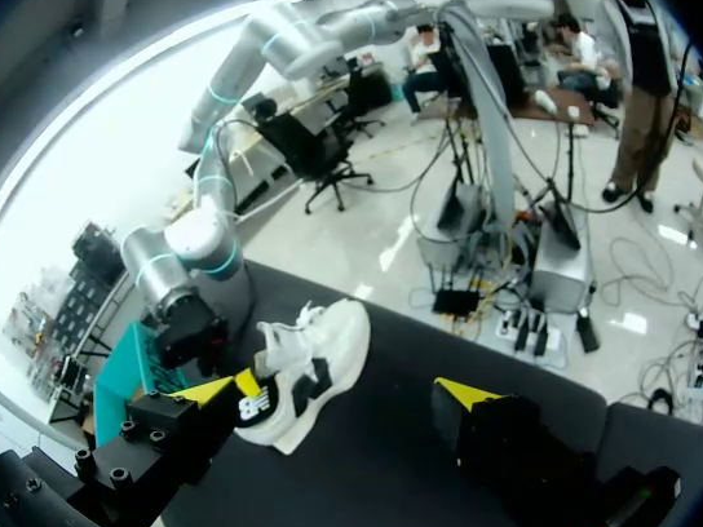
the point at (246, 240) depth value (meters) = 2.69
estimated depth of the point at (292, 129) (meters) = 1.79
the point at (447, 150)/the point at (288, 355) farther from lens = point at (447, 150)
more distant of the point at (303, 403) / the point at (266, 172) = point at (266, 172)
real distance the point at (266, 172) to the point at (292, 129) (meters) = 1.84
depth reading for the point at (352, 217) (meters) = 2.13
